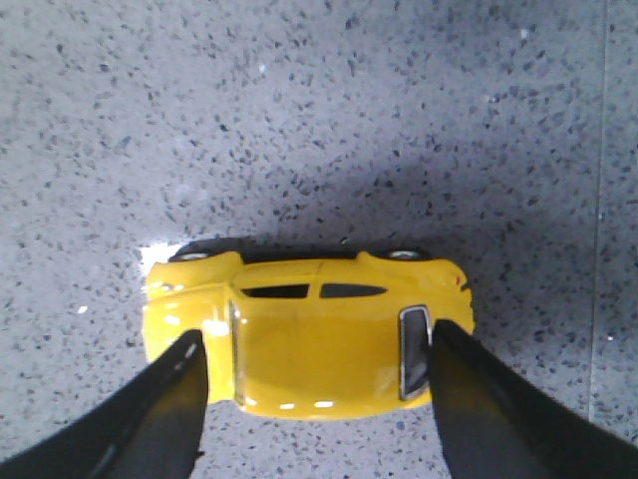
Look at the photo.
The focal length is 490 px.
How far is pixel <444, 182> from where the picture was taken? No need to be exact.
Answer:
The distance from the camera to pixel <444, 182> is 6 in.
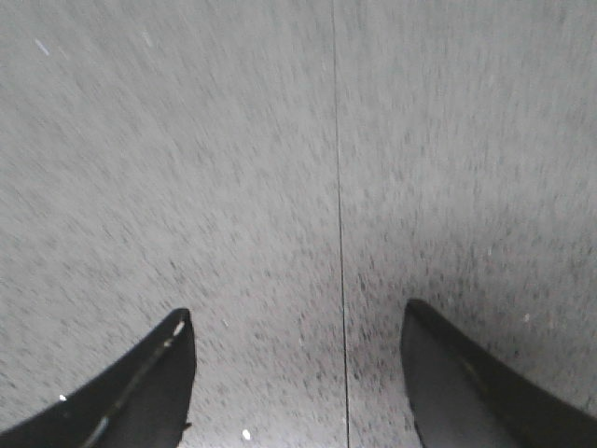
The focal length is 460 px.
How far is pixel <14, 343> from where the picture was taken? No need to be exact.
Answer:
The distance from the camera to pixel <14, 343> is 13 in.
